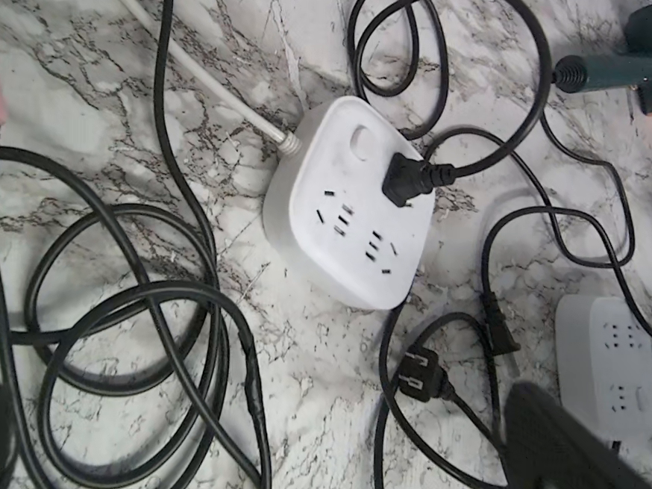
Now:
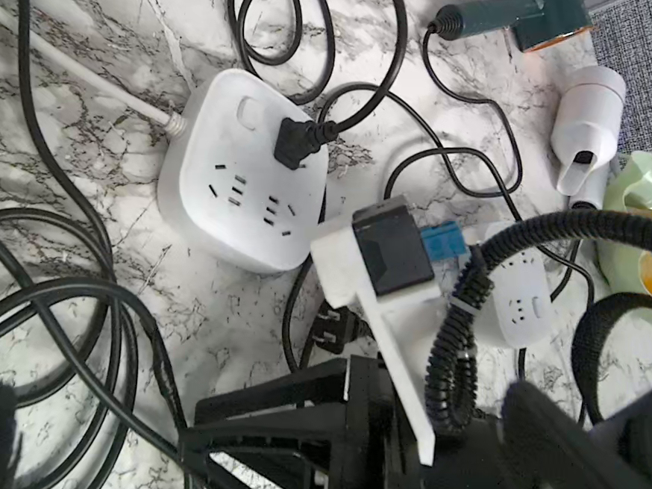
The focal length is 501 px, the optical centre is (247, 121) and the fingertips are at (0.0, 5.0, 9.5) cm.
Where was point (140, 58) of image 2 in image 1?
[260, 73]
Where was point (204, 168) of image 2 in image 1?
[313, 192]
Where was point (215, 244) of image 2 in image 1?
[316, 270]
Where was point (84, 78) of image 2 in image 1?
[209, 87]
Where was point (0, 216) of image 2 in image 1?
[125, 209]
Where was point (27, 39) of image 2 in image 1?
[166, 44]
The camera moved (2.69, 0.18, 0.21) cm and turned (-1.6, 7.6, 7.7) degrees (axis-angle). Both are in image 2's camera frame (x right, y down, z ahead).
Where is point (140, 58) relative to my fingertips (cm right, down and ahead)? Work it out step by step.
In image 1: (260, 73)
Lens distortion: small
Corrected for the turn = (260, 73) rotated by (1.6, -7.6, -7.7) degrees = (186, 62)
Parallax in x = 186 - 140 = 46 px
Pixels from centre = 186 - 247 = -61 px
Depth = (focal length * move right - pixels from centre * move ahead) / parallax = (501 * 2.69 - (-61) * 0.21) / 46 = (1347.69 - (-12.81)) / 46 = 1360.5 / 46 = 29.6 cm
Right of the camera ≈ -6.3 cm
Down from the camera ≈ -3.5 cm
From the fingertips = (right, down, depth) - fingertips = (-6.3, -3.5, 29.6) - (0.0, 5.0, 9.5) = (-6.3, -8.5, 20.1) cm
Would the fingertips close on that exact spot? no
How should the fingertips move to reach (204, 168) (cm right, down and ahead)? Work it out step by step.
In image 1: (313, 192)
Lens distortion: small
Corrected for the turn = (313, 192) rotated by (1.6, -7.6, -7.7) degrees = (254, 172)
Parallax in x = 254 - 204 = 50 px
Pixels from centre = 254 - 247 = 7 px
Depth = (focal length * move right - pixels from centre * move ahead) / parallax = (501 * 2.69 - 7 * 0.21) / 50 = (1347.69 - 1.47) / 50 = 1346.22 / 50 = 26.9 cm
Right of the camera ≈ -2.4 cm
Down from the camera ≈ 2.4 cm
From the fingertips = (right, down, depth) - fingertips = (-2.4, 2.4, 26.9) - (0.0, 5.0, 9.5) = (-2.4, -2.6, 17.4) cm
Would the fingertips close on that exact spot? no
